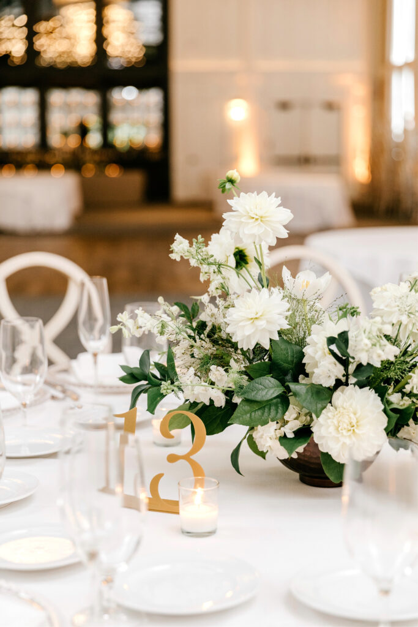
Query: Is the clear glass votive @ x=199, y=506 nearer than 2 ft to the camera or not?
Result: No
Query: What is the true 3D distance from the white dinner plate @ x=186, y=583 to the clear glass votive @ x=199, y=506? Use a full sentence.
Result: In the real scene, the white dinner plate @ x=186, y=583 and the clear glass votive @ x=199, y=506 are separated by 0.5 ft, point to point.
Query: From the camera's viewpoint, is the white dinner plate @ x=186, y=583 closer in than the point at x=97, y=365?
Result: Yes
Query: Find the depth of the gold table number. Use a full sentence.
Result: Relative to the camera, the gold table number sits at a depth of 5.2 ft.
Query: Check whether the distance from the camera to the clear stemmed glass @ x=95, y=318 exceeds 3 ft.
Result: Yes
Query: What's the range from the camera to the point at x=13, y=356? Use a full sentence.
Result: The point at x=13, y=356 appears at a camera distance of 5.6 ft.
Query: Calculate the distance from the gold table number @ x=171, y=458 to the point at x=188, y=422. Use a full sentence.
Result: The segment joining the gold table number @ x=171, y=458 and the point at x=188, y=422 has a length of 0.2 ft.
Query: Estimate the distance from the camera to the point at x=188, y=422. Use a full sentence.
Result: Relative to the camera, the point at x=188, y=422 sits at a depth of 5.2 ft.
